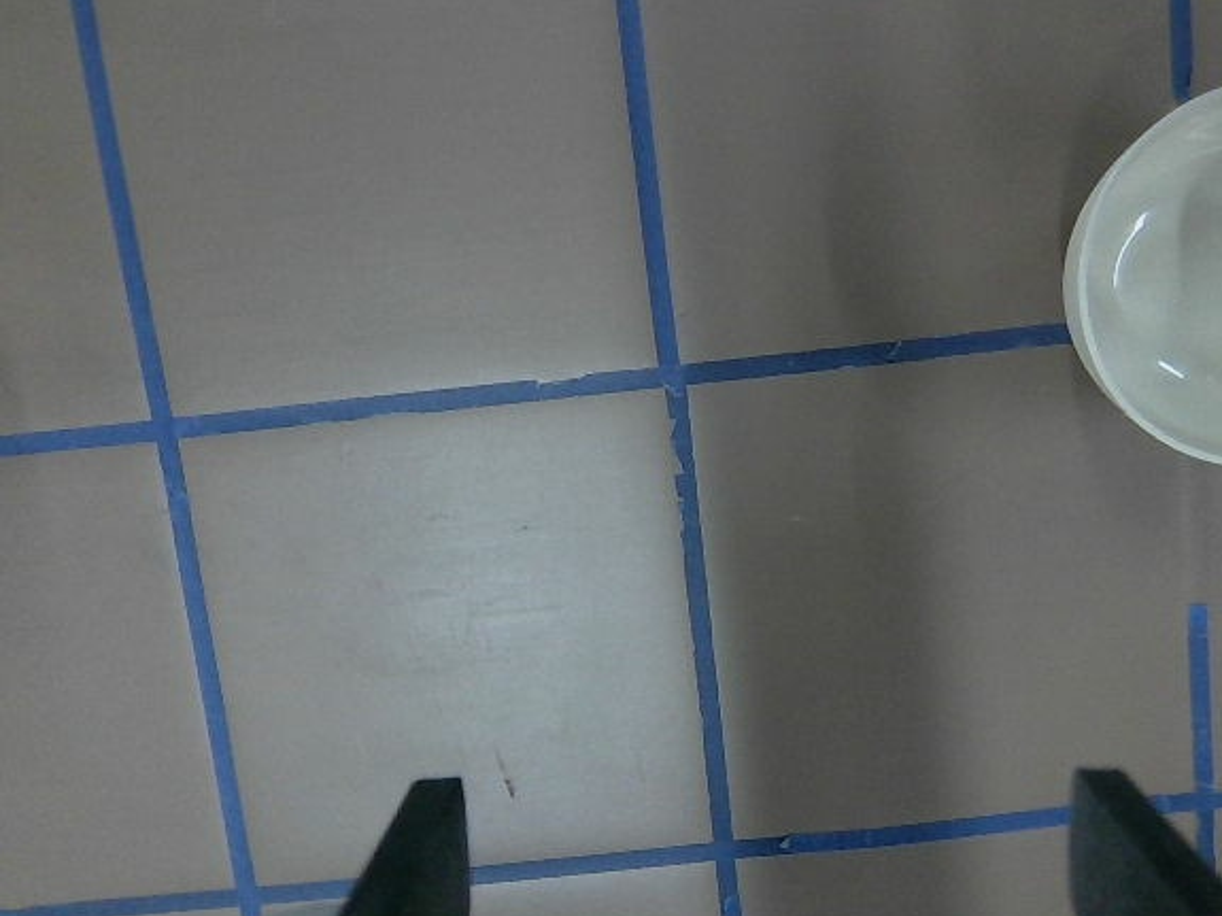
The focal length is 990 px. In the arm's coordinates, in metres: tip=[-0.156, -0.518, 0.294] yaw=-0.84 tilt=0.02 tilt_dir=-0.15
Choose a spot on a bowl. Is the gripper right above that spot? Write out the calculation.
Bowl: pixel (1212, 277)
Spot straight below the gripper: (708, 494)
Gap right in the image ~ 0.235 m
Gap up in the image ~ 0.097 m
Image right, in the arm's axes = (cos(yaw), sin(yaw)) = (cos(-0.84), sin(-0.84)) = (0.667, -0.745)
Image up, in the arm's axes = (-sin(yaw), cos(yaw)) = (0.745, 0.667)
Move = gap right * image right + gap up * image up = 0.235 * (0.667, -0.745) + 0.097 * (0.745, 0.667) = (0.229, -0.110) m
New position = tip + move = (-0.156, -0.518) + (0.229, -0.110) = (0.073, -0.628) m
Length of the move = sqrt(0.229**2 + (-0.110)**2) = 0.254 m
Lined up (within 0.02 m)? 0.254 >= 0.02, so no
